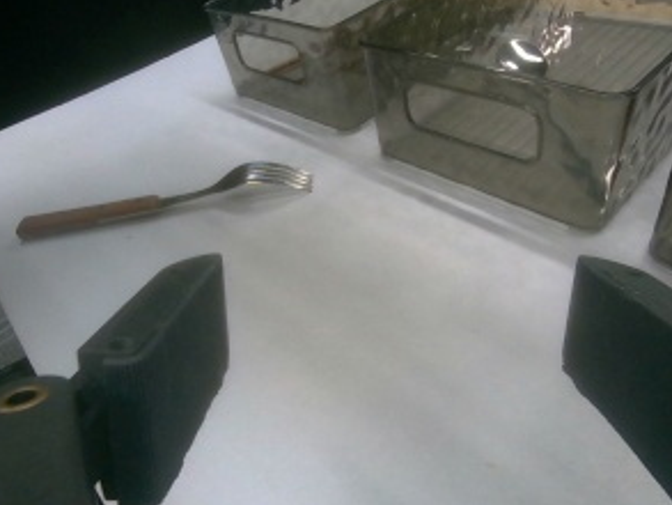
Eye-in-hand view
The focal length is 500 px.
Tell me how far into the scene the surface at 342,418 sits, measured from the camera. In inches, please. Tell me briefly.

Looks like 8.0 inches.

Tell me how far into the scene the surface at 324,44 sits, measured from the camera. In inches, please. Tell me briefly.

Looks like 12.5 inches.

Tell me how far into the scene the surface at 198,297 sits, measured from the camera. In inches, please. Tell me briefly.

Looks like 3.3 inches.

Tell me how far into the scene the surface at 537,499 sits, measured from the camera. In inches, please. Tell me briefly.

Looks like 6.6 inches.

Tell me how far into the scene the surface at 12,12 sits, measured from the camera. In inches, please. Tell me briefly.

Looks like 32.6 inches.

